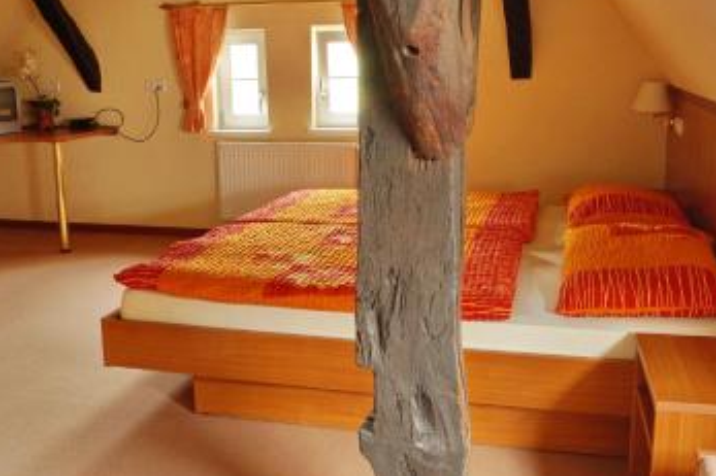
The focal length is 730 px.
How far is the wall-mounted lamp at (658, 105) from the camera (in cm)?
377.7
